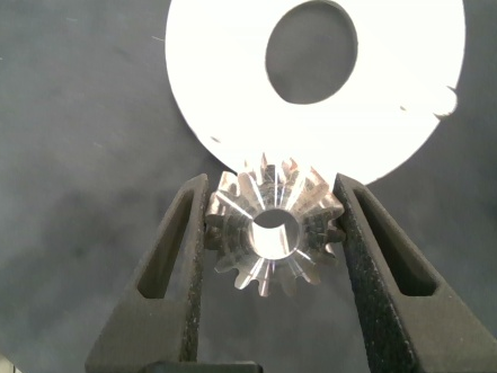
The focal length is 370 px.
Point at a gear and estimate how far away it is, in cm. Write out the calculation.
Location: (274, 206)
Endpoints: (274, 165), (274, 281)
Span in the image = 281 − 165 = 116 px
Actual span ≈ 3.4 cm
Distance from the camera = focal length × actual span ÷ span in the image = 370 × 3.4 ÷ 116 = 10.8 cm
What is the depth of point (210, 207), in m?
0.108
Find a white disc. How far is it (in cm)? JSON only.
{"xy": [355, 133], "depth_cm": 18.6}
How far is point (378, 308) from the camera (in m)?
0.081
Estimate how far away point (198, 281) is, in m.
0.087
